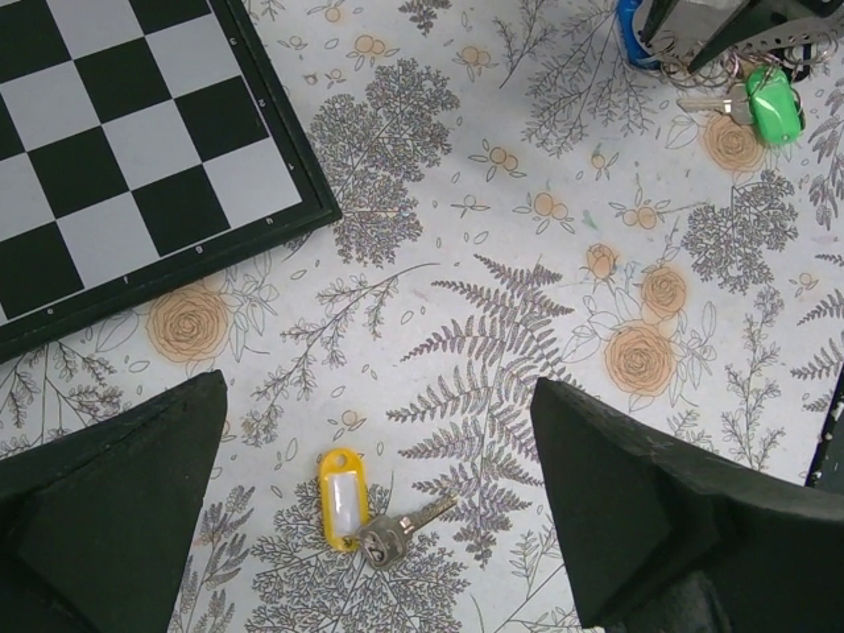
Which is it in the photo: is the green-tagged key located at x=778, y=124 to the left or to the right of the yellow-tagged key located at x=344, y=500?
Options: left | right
right
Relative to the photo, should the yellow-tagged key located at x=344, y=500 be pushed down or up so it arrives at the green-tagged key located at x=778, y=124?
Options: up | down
up
